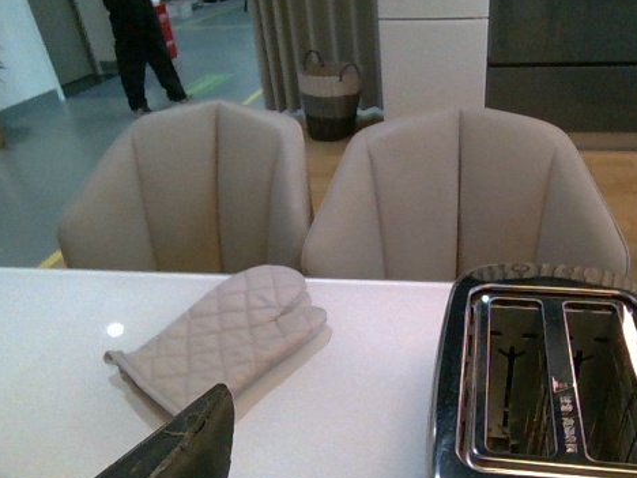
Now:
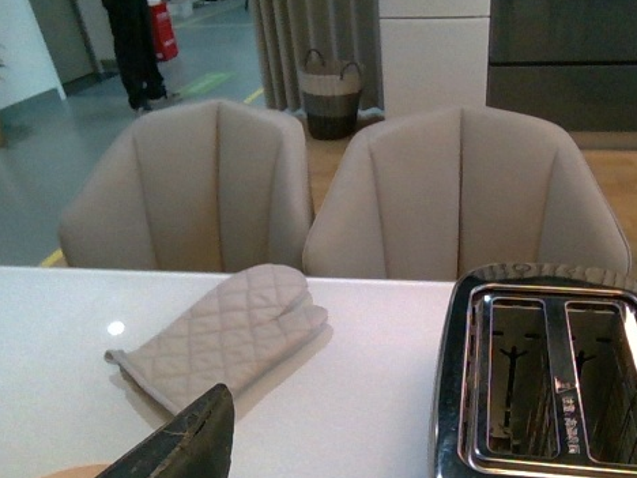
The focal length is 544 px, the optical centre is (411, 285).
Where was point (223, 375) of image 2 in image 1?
[223, 375]
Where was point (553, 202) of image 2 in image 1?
[551, 202]
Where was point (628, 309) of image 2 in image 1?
[625, 309]
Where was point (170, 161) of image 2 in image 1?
[169, 162]
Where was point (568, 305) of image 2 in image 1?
[566, 305]
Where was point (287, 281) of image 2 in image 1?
[286, 282]
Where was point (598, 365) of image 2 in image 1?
[596, 365]
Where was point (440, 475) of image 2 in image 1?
[438, 475]
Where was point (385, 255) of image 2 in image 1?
[384, 256]
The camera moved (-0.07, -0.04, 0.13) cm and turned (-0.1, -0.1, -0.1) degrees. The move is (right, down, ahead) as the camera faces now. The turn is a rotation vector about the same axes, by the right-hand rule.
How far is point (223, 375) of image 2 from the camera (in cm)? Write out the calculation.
In image 1: (223, 375)
Lens distortion: small
Without the rotation = (223, 375) rotated by (0.1, 0.1, 0.1) degrees = (224, 374)
Parallax in x = 224 - 223 = 1 px, too small to triangulate
Depth by eye ≈ 56.7 cm
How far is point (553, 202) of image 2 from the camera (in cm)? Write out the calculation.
In image 1: (551, 202)
Lens distortion: small
Without the rotation = (551, 202) rotated by (0.1, 0.1, 0.1) degrees = (552, 201)
Parallax in x = 552 - 553 = -1 px, too small to triangulate
Depth by eye ≈ 87.0 cm
